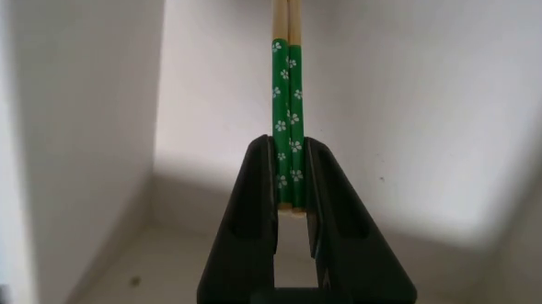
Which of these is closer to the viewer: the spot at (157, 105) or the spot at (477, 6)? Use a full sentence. In the comparison between the spot at (157, 105) and the spot at (477, 6), the closer to the camera is the spot at (477, 6).
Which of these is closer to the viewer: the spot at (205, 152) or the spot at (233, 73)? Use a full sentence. In the comparison between the spot at (205, 152) and the spot at (233, 73), the closer to the camera is the spot at (233, 73).
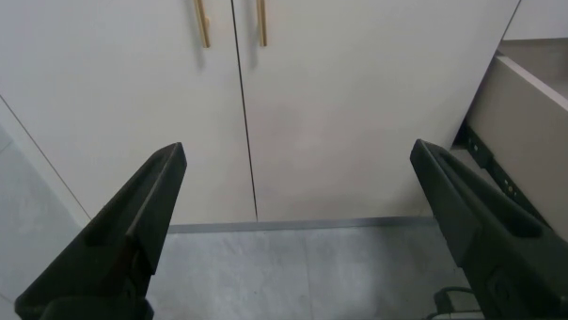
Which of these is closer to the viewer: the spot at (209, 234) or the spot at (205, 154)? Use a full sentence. In the comparison between the spot at (209, 234) and the spot at (205, 154), the closer to the camera is the spot at (205, 154).
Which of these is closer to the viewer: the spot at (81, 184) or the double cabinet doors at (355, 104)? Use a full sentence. In the comparison between the spot at (81, 184) and the double cabinet doors at (355, 104), the closer to the camera is the double cabinet doors at (355, 104).
